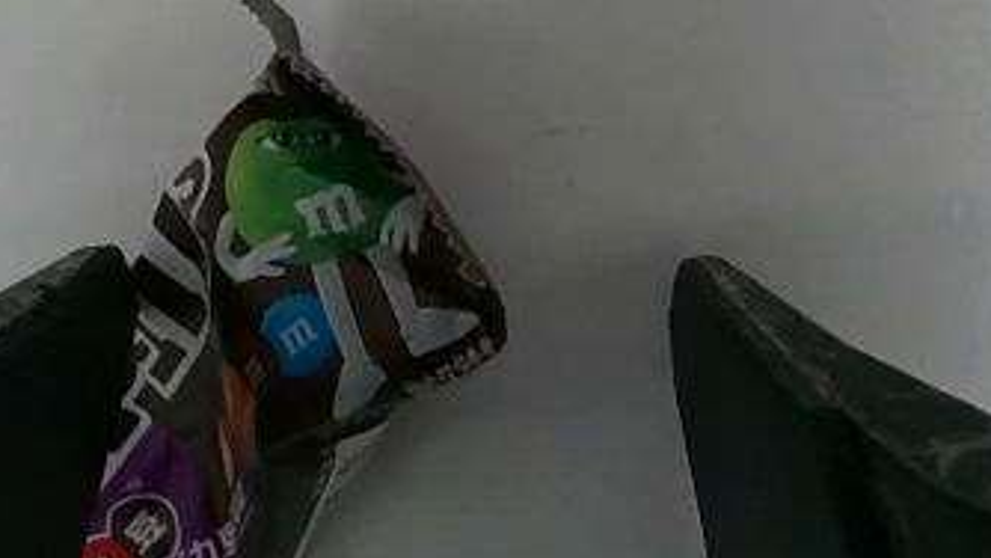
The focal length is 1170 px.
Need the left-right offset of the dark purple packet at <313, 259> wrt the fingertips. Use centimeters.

0.9 cm to the left

